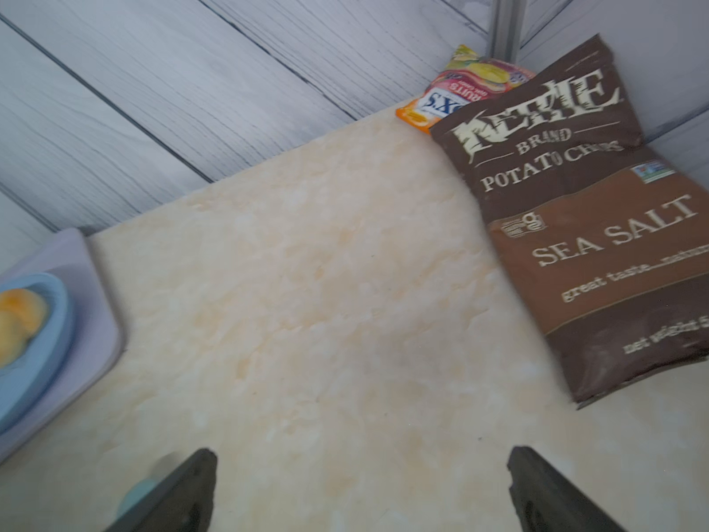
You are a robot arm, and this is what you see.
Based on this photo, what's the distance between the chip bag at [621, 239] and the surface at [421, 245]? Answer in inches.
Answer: Roughly 6 in.
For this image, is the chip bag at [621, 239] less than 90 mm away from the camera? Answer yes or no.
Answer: No.
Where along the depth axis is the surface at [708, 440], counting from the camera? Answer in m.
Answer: Roughly 0.16 m.
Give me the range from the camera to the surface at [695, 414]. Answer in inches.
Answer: Roughly 7 in.
